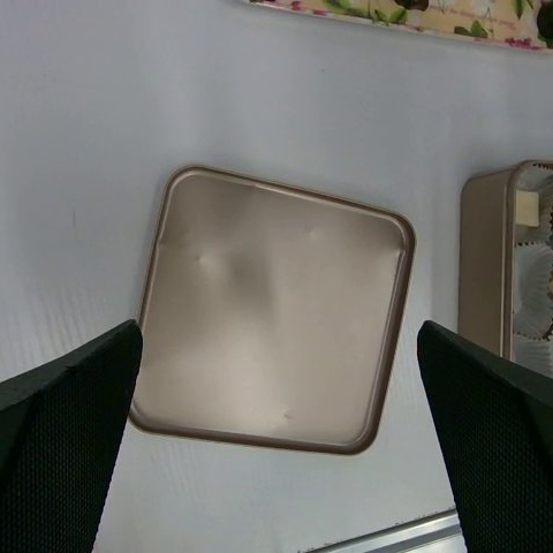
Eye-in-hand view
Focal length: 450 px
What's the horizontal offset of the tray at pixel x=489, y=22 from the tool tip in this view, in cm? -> Right: 16.2 centimeters
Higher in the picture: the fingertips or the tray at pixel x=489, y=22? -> The tray at pixel x=489, y=22
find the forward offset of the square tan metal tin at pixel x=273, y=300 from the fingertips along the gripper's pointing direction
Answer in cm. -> Approx. 11.6 centimeters
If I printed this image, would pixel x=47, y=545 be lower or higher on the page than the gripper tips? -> Lower
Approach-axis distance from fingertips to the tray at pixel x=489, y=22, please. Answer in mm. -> Approx. 296 millimeters
